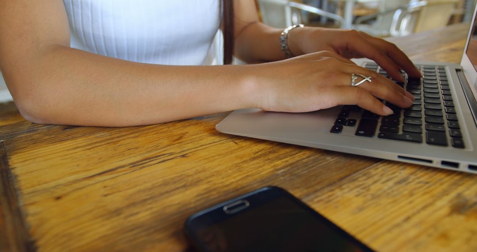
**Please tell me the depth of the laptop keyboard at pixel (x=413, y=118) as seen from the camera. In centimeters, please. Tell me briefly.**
The laptop keyboard at pixel (x=413, y=118) sits about 41.0 centimeters away.

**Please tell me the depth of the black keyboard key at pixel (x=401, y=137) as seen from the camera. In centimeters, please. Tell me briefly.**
The black keyboard key at pixel (x=401, y=137) sits about 37.4 centimeters away.

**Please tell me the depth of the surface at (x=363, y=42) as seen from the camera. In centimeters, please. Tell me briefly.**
The surface at (x=363, y=42) sits about 57.7 centimeters away.

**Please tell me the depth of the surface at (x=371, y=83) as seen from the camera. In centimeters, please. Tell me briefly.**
The surface at (x=371, y=83) sits about 43.9 centimeters away.

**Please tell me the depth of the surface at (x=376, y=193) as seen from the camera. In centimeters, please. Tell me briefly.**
The surface at (x=376, y=193) sits about 32.8 centimeters away.

